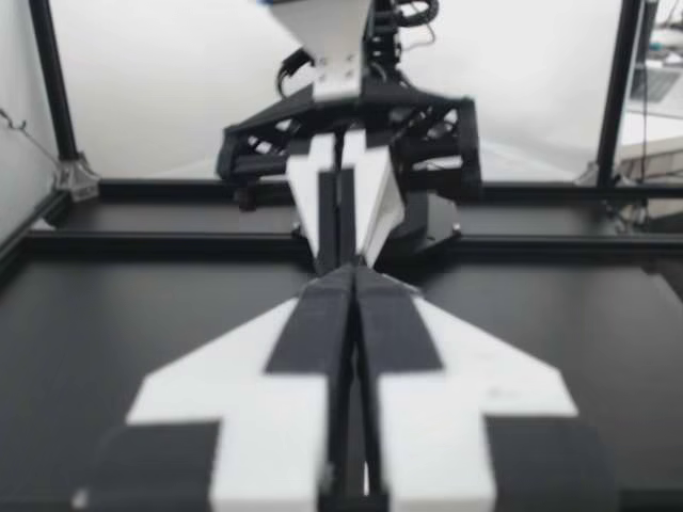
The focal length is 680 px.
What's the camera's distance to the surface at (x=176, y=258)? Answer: roughly 75 cm
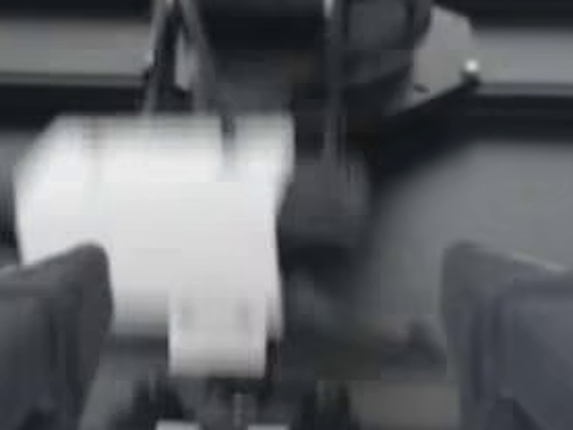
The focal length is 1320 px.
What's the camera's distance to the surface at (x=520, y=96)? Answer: roughly 74 cm
